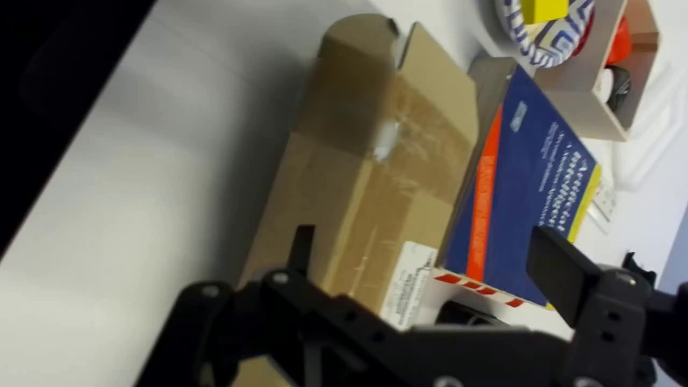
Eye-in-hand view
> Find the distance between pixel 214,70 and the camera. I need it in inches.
8.5
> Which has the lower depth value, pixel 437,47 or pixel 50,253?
pixel 50,253
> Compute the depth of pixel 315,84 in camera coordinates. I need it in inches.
8.4
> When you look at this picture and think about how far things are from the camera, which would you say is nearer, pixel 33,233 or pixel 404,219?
pixel 33,233
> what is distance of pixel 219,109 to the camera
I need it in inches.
8.7
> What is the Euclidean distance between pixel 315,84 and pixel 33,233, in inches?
6.0
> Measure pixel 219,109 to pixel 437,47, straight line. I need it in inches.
5.4
